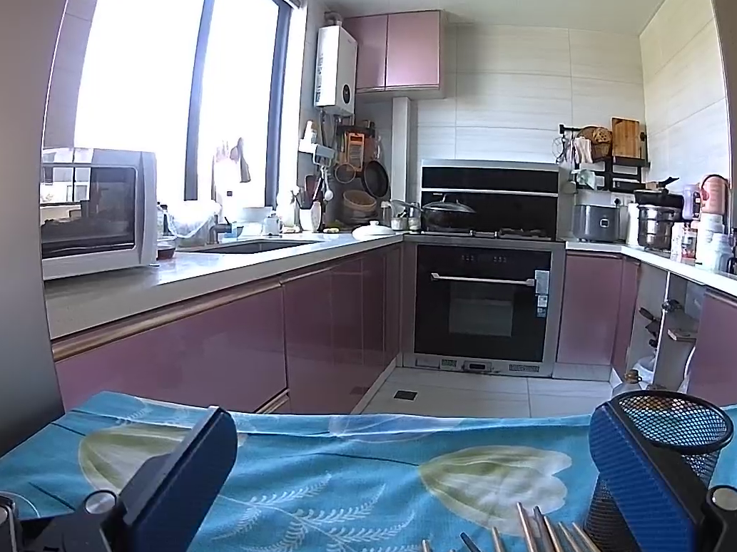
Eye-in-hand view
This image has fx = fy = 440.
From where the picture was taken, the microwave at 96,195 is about 68 cm away.
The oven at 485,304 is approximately 86 cm in width.
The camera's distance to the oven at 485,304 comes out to 247 cm.
